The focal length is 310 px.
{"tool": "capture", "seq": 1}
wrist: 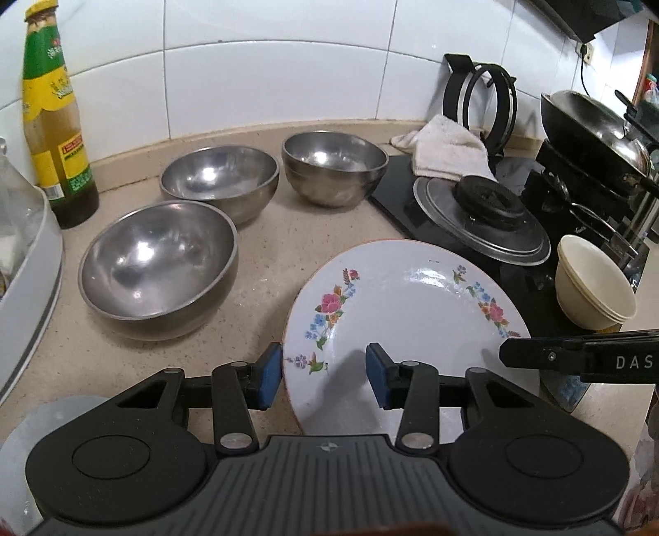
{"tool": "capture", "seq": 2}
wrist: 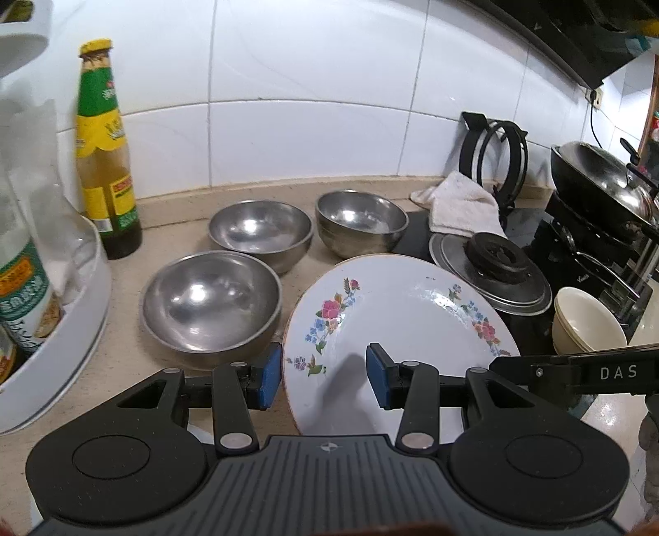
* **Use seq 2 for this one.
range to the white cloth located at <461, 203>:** 50.5 centimetres.
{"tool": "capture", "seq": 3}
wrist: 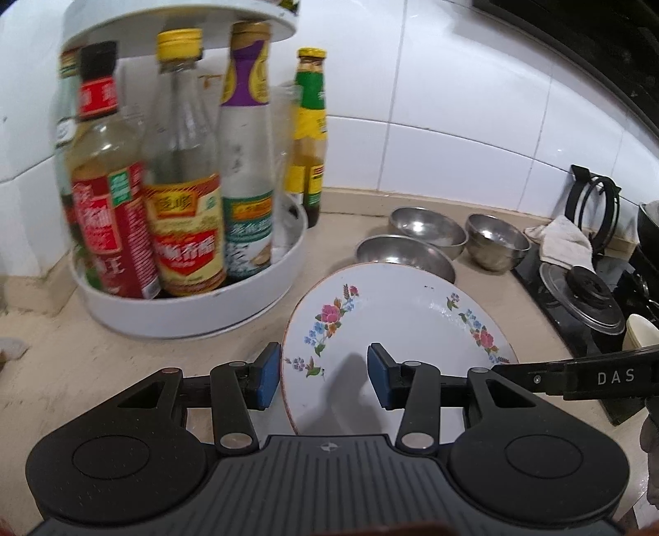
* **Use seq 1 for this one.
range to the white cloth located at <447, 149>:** 44.7 centimetres.
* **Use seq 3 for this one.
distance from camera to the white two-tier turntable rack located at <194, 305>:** 24.0 centimetres.
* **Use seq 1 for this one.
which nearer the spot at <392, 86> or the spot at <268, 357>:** The spot at <268, 357>.
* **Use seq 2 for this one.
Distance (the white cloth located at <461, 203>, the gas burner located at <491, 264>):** 18.7 centimetres.
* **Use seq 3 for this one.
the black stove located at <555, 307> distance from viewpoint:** 36.7 centimetres.
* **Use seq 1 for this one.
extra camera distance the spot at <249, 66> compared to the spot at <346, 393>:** 16.7 centimetres.
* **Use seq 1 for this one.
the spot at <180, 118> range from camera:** 32.6 centimetres.
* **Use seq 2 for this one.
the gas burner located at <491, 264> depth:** 36.0 centimetres.
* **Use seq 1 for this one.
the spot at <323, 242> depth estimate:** 28.8 centimetres.
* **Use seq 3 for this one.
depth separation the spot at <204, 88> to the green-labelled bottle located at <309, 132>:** 11.6 centimetres.
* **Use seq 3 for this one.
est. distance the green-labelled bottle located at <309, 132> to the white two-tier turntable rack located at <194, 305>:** 27.2 centimetres.
